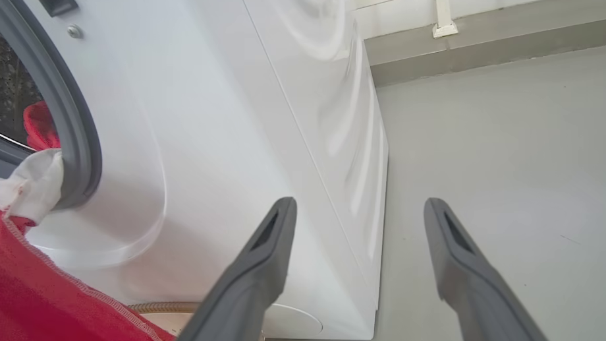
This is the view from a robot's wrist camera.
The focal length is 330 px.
### How much distance separates the camera from pixel (542, 99)?
Options: 129 cm | 62 cm | 268 cm
62 cm

### pixel (461, 78) further than 180 cm from cam
Options: No | Yes
No

### Determine whether pixel (153, 283) or pixel (467, 98) is closer to the camera.
Options: pixel (467, 98) | pixel (153, 283)
pixel (153, 283)

### how far away is pixel (467, 98) from pixel (461, 78)
Options: 10 cm | 101 cm | 47 cm | 22 cm
10 cm

